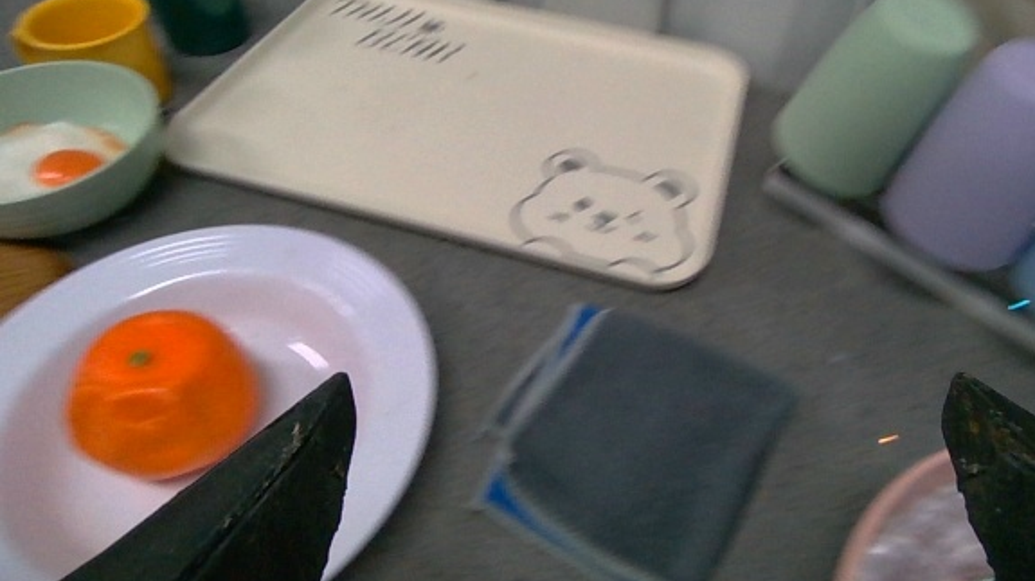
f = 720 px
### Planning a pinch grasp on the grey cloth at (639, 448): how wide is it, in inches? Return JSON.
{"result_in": 5.2}

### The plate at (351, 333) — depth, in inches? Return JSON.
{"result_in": 15.1}

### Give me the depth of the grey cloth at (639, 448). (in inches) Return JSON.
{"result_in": 13.6}

